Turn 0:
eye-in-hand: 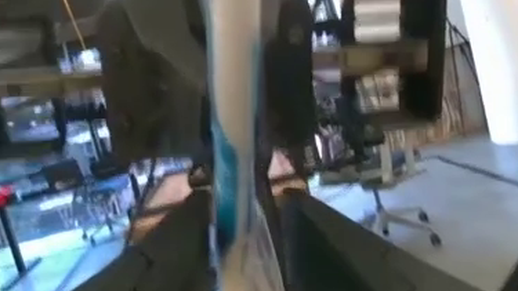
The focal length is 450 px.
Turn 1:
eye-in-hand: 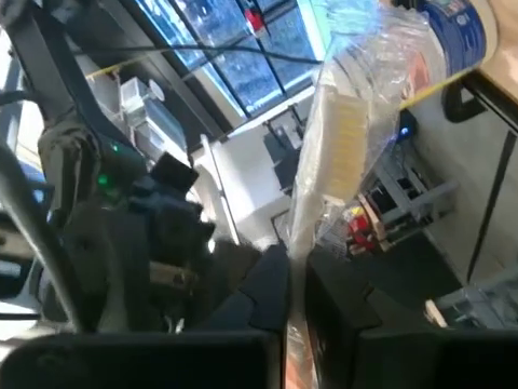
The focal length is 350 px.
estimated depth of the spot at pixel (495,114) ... 0.5 m
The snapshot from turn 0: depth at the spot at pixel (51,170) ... 4.0 m
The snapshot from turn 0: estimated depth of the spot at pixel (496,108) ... 4.4 m
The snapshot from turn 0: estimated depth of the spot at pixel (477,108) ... 4.8 m
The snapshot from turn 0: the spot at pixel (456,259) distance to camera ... 2.6 m
